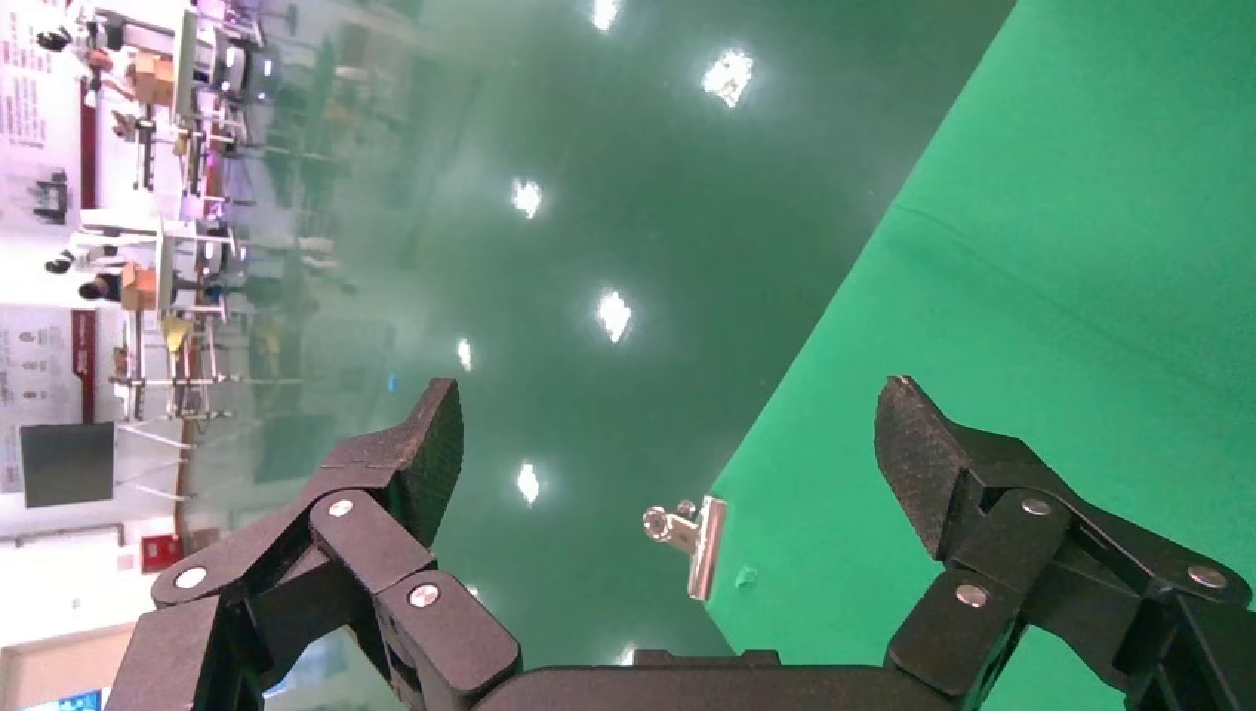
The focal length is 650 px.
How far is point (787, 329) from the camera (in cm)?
41.2
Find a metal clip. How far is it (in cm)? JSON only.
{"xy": [690, 532], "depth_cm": 47.5}
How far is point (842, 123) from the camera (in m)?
0.378
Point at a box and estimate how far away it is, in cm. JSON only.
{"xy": [154, 67], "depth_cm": 407.3}
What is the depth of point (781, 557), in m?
0.414
